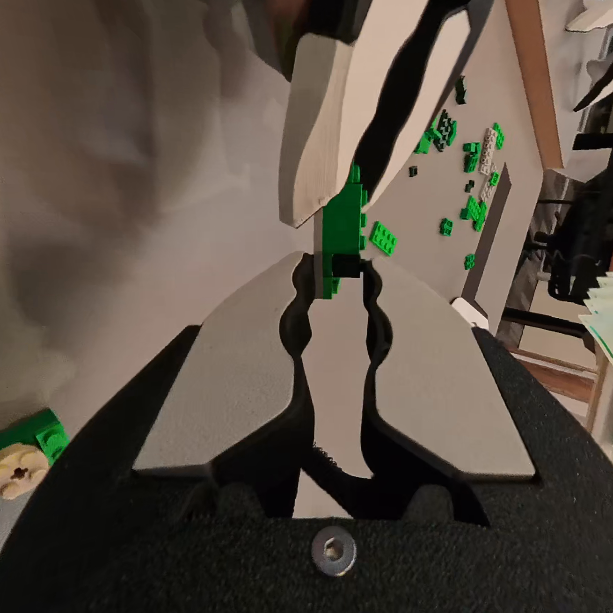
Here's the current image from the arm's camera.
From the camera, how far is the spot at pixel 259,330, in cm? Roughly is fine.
9

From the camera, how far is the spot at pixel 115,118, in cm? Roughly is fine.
15

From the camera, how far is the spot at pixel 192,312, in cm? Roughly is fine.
19

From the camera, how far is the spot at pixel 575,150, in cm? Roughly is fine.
193

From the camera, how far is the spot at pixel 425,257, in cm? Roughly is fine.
35

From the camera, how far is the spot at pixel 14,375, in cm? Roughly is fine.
15

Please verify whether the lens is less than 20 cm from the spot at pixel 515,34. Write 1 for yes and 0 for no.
0

